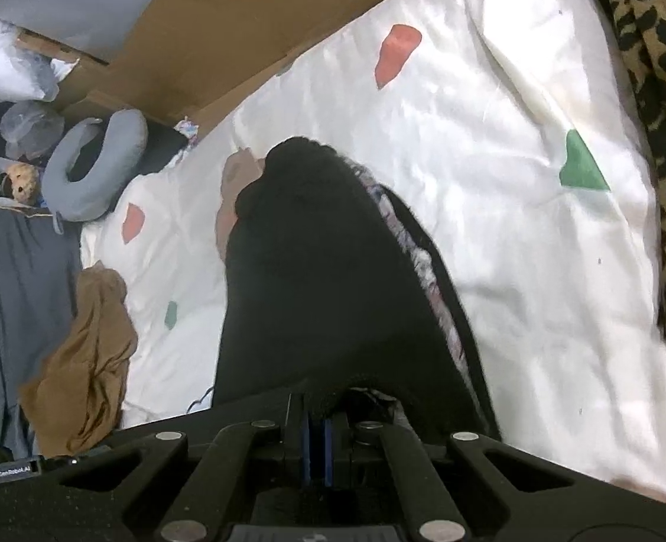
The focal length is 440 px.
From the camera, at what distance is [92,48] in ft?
2.34

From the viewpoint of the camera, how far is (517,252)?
0.805 ft

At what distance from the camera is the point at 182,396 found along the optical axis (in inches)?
20.15

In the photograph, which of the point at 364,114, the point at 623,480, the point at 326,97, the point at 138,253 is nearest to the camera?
the point at 623,480

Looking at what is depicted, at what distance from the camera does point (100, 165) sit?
2.524ft

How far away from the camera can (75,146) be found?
85.2cm

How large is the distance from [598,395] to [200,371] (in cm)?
43.1

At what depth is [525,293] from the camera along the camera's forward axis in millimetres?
234

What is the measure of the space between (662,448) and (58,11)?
38.31 inches

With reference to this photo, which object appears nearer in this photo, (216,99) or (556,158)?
(556,158)

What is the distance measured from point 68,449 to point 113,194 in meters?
0.49

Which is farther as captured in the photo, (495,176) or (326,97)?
(326,97)

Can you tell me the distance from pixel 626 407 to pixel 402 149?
25.7cm

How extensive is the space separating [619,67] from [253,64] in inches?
23.19

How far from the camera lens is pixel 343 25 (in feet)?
1.72

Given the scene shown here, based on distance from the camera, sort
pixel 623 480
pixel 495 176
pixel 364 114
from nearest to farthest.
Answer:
pixel 623 480, pixel 495 176, pixel 364 114

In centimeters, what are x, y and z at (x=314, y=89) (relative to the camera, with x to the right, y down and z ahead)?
(-2.1, -21.3, 48.7)

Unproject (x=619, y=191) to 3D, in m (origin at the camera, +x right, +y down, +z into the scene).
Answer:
(0.155, -0.045, 0.199)

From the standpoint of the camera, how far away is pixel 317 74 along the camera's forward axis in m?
0.49

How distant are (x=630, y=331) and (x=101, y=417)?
2.417 feet

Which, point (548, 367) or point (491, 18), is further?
point (491, 18)

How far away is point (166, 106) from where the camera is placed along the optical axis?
2.798 ft

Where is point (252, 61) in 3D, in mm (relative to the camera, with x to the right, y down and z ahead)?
(-130, -347, 660)
